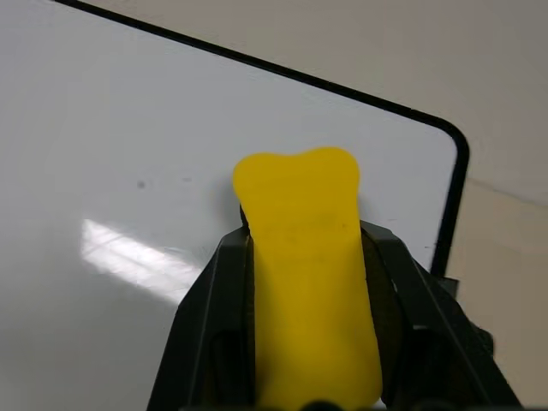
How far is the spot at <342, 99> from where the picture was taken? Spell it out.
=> fourteen centimetres
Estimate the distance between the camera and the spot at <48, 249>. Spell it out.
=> eleven centimetres
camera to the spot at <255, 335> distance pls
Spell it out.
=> eight centimetres
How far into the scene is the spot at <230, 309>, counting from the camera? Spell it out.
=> six centimetres
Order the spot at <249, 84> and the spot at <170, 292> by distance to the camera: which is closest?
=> the spot at <170, 292>
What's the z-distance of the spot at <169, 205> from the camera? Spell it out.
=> twelve centimetres
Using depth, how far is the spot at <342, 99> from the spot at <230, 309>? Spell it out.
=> ten centimetres
